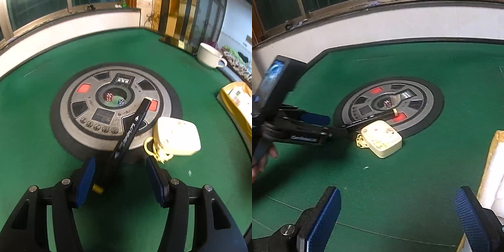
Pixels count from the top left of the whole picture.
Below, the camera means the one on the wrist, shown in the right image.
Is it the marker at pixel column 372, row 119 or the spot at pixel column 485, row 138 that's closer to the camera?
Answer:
the spot at pixel column 485, row 138
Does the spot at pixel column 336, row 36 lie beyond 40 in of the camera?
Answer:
yes
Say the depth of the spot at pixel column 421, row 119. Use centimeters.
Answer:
35.1 cm
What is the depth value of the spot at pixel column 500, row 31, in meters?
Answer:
1.069 m
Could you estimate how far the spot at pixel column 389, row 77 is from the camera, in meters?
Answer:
0.506 m
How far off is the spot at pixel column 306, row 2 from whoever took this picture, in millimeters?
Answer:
1468 mm
